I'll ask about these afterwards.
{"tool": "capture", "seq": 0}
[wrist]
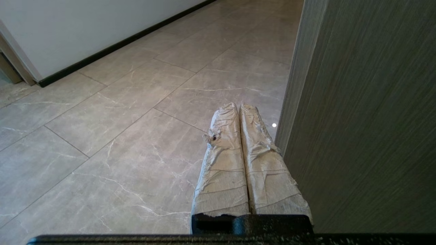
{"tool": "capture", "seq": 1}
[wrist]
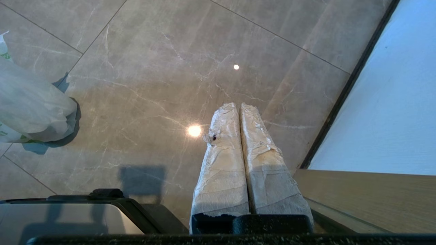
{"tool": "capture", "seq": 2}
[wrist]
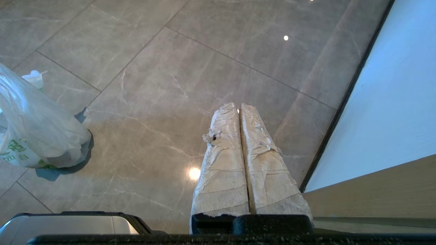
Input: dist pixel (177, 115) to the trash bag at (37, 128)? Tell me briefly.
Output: Close to 0.41 m.
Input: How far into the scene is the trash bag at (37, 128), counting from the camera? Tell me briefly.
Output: It's 0.59 m away.
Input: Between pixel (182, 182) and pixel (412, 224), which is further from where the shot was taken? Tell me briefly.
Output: Pixel (182, 182) is the farther one.
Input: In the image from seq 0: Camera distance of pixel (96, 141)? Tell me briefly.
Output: Somewhere near 1.07 m.
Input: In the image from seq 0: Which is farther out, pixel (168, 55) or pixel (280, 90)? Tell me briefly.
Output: Pixel (168, 55) is the more distant one.
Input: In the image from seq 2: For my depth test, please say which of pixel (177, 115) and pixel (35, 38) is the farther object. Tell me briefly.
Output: Pixel (35, 38) sits farther back.
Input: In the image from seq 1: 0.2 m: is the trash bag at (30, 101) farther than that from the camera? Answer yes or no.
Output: yes
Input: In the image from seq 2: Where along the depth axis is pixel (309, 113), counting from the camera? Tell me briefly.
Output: Somewhere near 0.80 m.
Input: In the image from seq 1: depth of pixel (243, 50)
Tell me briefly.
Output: Its depth is about 0.74 m.
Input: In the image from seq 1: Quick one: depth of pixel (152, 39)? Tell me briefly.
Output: The camera is 0.76 m from pixel (152, 39).
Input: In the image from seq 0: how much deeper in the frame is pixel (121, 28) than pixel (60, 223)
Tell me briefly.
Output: Just about 0.95 m.
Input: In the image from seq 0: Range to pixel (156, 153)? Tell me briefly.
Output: About 1.00 m from the camera.
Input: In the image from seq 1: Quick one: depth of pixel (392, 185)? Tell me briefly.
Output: About 0.26 m from the camera.
